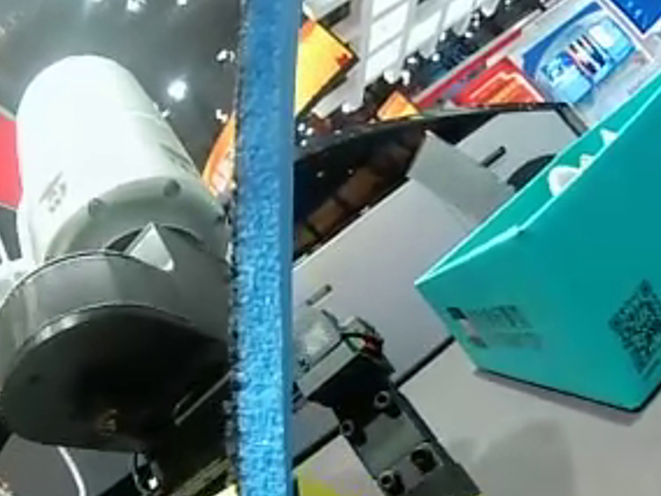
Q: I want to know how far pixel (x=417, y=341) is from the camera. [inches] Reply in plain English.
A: The camera is separated from pixel (x=417, y=341) by 100.8in.
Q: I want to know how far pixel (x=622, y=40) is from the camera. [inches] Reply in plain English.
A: The camera is separated from pixel (x=622, y=40) by 229.4in.
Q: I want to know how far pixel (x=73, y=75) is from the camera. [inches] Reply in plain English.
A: The camera is separated from pixel (x=73, y=75) by 11.1in.
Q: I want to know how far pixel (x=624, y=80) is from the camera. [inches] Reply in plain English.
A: The camera is separated from pixel (x=624, y=80) by 225.9in.
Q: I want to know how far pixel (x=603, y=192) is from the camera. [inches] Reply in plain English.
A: The camera is separated from pixel (x=603, y=192) by 10.7in.
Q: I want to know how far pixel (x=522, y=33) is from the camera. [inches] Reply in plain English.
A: The camera is separated from pixel (x=522, y=33) by 265.1in.
